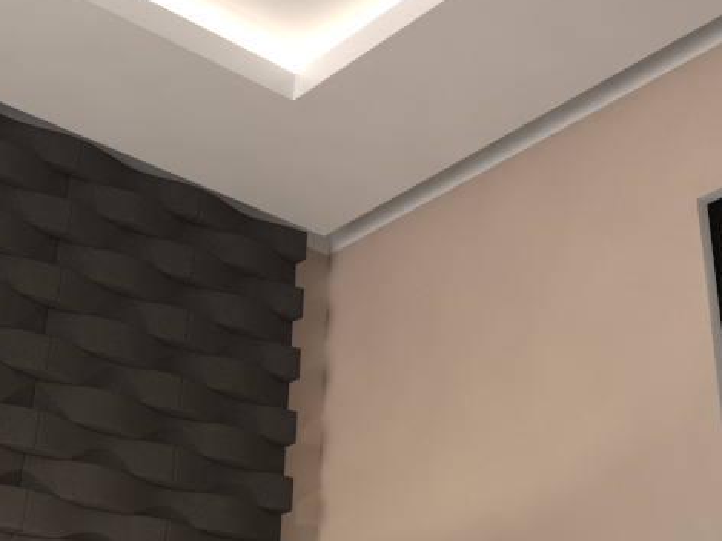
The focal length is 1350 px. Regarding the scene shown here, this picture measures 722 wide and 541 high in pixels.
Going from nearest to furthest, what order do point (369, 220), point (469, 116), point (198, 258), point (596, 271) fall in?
point (596, 271) → point (469, 116) → point (198, 258) → point (369, 220)

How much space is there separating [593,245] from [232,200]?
1279mm

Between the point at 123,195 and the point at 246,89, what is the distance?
523 millimetres

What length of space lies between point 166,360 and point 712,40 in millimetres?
1729

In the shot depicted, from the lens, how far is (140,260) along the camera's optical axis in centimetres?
386

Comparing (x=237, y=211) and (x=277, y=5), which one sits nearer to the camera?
(x=277, y=5)

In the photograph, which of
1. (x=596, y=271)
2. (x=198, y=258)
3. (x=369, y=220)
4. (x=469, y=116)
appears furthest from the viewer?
(x=369, y=220)

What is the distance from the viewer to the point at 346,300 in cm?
432

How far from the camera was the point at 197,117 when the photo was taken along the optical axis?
3.76m

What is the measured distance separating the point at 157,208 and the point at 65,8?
0.79 m

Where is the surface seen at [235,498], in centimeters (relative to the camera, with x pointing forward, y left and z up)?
(381, 34, -62)

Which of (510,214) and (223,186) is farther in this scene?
(223,186)

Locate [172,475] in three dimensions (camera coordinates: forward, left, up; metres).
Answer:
(3.71, 0.49, -0.54)

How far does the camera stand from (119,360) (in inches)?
147

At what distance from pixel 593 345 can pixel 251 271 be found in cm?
119

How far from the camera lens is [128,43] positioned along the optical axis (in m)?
3.47

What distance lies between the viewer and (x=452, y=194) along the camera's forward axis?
406 cm

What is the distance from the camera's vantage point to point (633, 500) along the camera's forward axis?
124 inches

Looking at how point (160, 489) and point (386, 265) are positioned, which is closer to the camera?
point (160, 489)

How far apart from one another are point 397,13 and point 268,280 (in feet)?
3.61

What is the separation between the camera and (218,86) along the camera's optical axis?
3.62 meters

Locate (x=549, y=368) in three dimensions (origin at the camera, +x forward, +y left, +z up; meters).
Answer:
(3.51, -0.49, -0.25)

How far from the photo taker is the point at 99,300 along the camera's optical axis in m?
3.76
